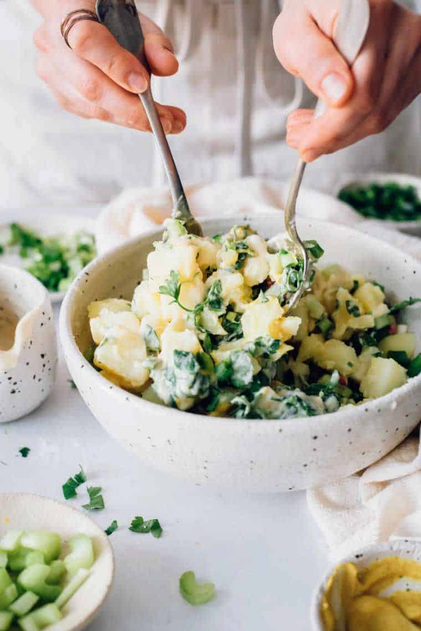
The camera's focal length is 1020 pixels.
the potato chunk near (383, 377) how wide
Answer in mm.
Approximately 25 millimetres

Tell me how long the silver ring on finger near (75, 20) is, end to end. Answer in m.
Approximately 0.022 metres

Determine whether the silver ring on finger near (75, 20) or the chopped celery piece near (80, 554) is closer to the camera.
The chopped celery piece

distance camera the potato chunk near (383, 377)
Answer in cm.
Approximately 54.2 centimetres

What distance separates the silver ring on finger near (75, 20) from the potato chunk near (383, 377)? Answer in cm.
Approximately 26.9 centimetres

